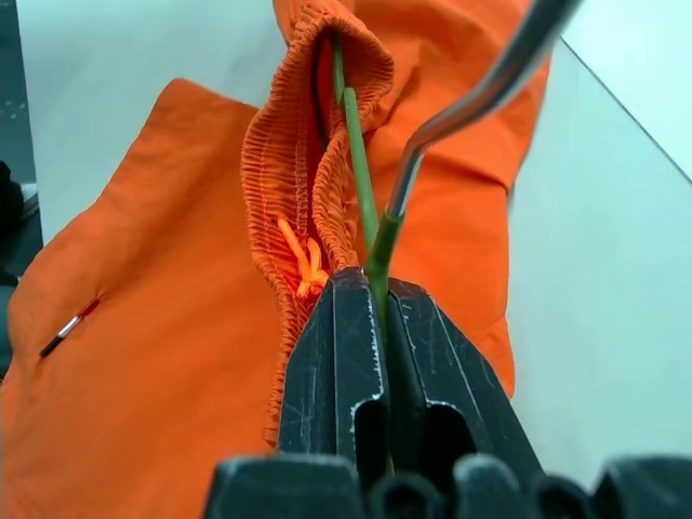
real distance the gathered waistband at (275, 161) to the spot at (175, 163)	0.124m
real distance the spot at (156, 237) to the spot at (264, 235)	0.114m
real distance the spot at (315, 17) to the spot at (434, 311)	0.122m
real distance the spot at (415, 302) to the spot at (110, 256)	0.204m
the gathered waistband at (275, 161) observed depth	0.152m
